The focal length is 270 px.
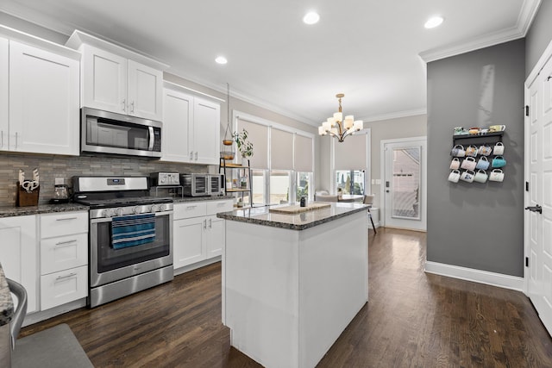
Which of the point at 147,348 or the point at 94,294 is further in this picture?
the point at 94,294

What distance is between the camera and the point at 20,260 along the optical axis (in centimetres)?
209

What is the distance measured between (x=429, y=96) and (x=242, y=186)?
3.03m

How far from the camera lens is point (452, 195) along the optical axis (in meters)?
3.19

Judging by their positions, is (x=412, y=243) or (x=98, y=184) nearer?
(x=98, y=184)

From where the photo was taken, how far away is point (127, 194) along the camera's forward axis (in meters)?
3.21

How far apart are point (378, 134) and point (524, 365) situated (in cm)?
543

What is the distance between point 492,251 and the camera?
117 inches

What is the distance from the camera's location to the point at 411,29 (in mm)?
2854

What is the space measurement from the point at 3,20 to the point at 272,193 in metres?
4.35

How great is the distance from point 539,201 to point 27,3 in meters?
4.84

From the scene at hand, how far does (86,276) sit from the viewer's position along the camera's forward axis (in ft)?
8.01

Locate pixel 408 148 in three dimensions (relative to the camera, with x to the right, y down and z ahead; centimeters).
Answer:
(305, -81, 617)

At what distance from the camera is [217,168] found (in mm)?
4316

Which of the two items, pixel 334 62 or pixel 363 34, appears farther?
pixel 334 62

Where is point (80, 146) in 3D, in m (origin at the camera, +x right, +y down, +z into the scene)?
(-1.92, -0.37, 2.64)

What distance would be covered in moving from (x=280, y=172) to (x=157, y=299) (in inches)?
150

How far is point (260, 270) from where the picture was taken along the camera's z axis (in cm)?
171

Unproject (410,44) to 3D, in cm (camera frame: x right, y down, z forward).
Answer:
(159, -165, 316)

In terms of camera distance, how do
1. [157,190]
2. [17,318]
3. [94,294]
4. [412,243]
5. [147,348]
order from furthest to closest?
[412,243] > [157,190] > [94,294] > [147,348] > [17,318]

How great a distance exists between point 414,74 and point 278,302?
3958mm

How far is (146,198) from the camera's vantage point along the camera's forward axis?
300 centimetres

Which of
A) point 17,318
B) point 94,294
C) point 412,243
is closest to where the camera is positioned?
point 17,318
